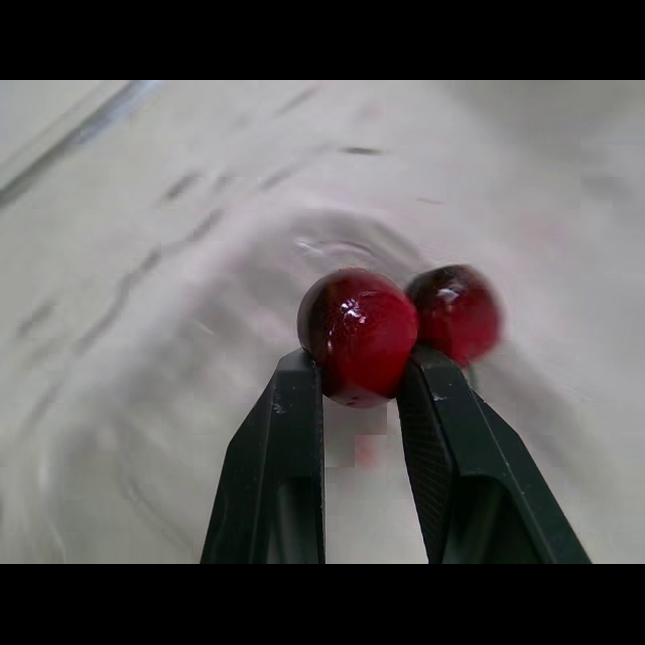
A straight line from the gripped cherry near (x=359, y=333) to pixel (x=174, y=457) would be 2.9 inches long.
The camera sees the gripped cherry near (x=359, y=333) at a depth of 3.1 inches.
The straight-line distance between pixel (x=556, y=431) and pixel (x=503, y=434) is 3.1 inches.
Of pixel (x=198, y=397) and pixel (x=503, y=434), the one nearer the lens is pixel (x=503, y=434).
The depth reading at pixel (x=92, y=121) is 4.8 inches.
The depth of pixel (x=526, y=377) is 5.0 inches.
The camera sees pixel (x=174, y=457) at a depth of 4.6 inches.
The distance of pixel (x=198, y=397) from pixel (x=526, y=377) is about 4.1 inches.
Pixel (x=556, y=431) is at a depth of 4.9 inches.
